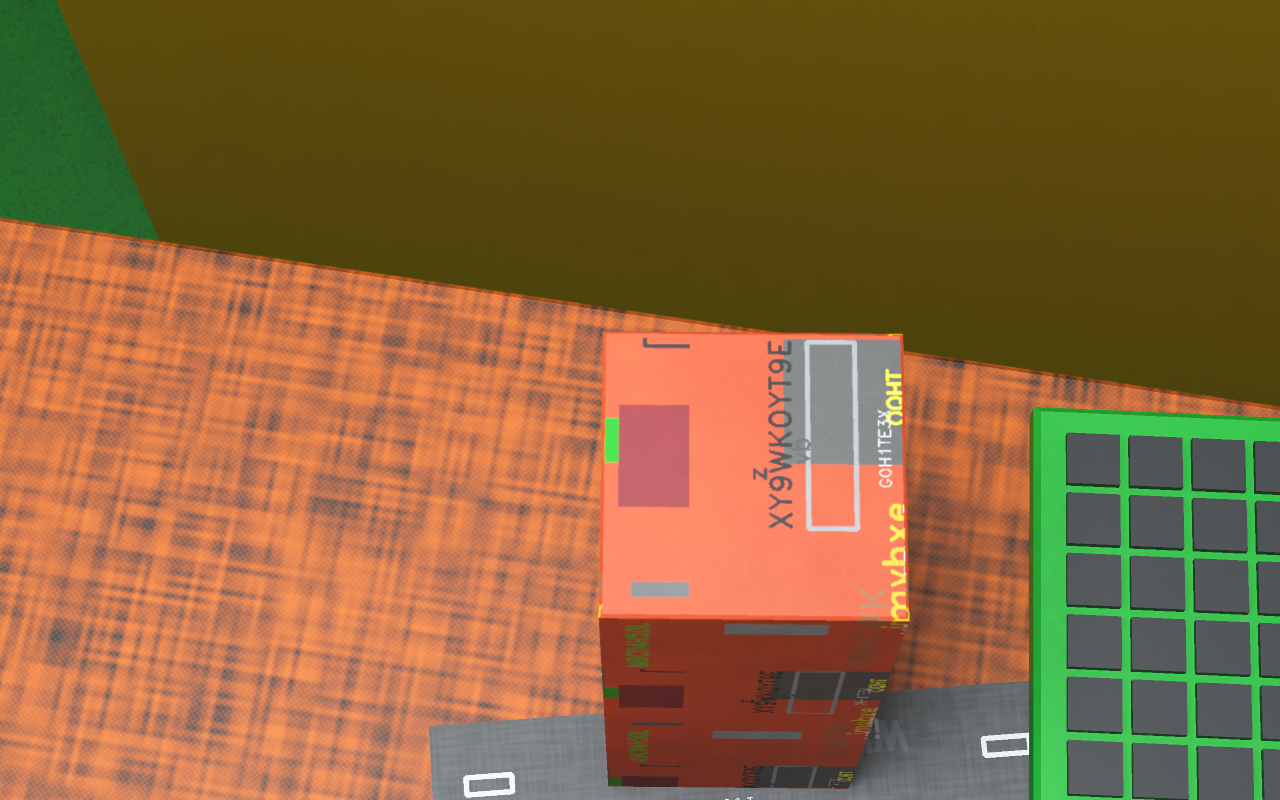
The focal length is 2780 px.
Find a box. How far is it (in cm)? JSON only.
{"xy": [749, 554], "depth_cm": 64.4}
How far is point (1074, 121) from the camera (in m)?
1.159
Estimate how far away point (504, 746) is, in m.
0.832
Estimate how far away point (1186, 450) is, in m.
0.847
